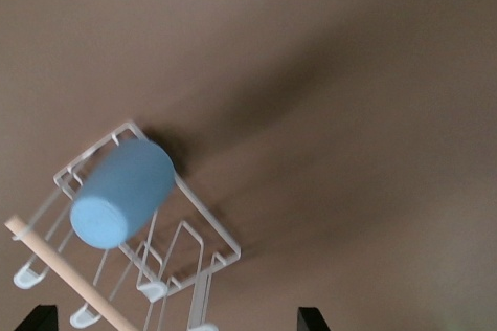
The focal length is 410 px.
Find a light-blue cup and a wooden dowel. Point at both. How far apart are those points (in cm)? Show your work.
Light-blue cup: pixel (116, 200), depth: about 34.3 cm
Wooden dowel: pixel (17, 226), depth: about 33.8 cm
Difference in the image plane: about 8.5 cm
Depth difference = 34.3 - 33.8 = 0.5 cm
Distance = sqrt(difference in the image plane^2 + depth difference^2) = sqrt(8.5^2 + 0.5^2) = 8.5 cm
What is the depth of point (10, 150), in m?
0.501
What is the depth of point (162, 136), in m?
0.473
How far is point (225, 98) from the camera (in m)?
0.444
